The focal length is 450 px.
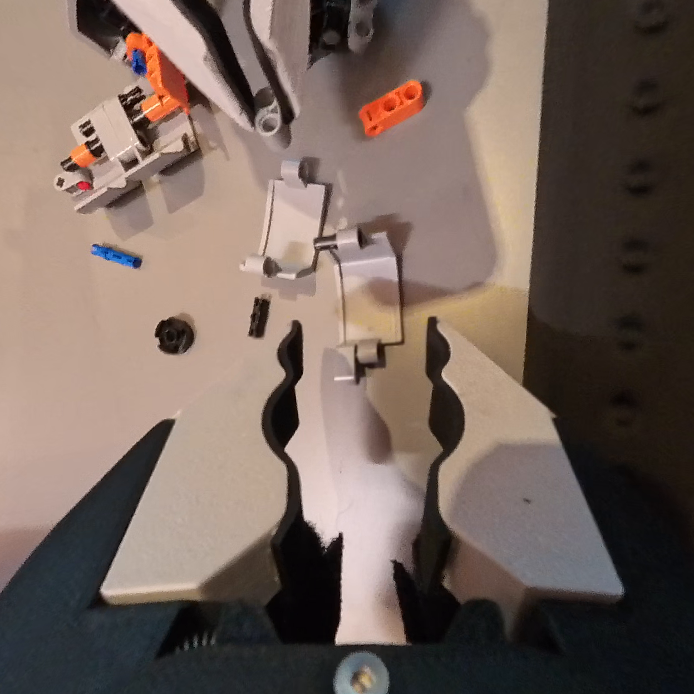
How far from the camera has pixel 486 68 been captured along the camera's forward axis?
159 millimetres

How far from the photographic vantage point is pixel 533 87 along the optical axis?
154mm

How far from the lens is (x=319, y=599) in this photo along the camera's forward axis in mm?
171

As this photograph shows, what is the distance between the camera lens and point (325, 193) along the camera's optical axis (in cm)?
17.5

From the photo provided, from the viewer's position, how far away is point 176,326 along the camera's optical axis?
0.194m

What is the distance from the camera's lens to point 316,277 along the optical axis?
17.8 centimetres

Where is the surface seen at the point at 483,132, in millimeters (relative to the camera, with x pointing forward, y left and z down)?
(159, -48, -74)

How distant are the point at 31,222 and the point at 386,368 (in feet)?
0.623

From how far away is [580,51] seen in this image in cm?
13.4

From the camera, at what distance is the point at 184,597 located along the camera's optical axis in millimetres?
61

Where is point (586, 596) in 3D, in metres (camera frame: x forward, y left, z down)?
(0.058, -0.033, 0.034)

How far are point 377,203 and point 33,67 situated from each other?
0.189 meters

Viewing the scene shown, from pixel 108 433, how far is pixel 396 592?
14.5 centimetres

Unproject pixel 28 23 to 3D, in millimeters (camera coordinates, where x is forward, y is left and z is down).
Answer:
(231, 151, -154)

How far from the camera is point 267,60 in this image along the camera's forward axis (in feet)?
0.382
